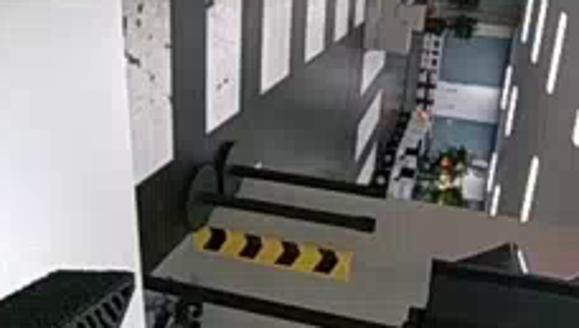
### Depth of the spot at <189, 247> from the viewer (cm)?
Maybe 284.8cm.

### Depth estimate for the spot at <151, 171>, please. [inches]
It's 92.4in away.

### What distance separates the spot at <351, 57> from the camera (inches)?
238.6in, roughly.

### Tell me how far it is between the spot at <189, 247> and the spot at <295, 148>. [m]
The distance is about 1.765m.

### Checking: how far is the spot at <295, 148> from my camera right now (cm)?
The depth is 443.8cm.

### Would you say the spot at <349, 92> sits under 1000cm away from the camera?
yep

